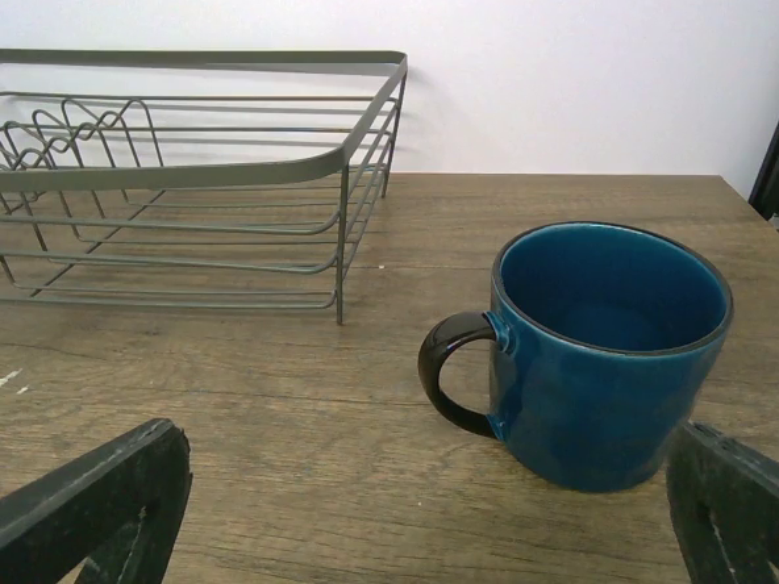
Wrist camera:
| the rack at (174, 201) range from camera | 46cm. |
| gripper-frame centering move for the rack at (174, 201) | 22cm left, 7cm down. |
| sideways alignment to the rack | 22cm left. |
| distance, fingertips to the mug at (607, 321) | 18cm. |
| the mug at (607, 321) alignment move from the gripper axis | 9cm right, 6cm down. |
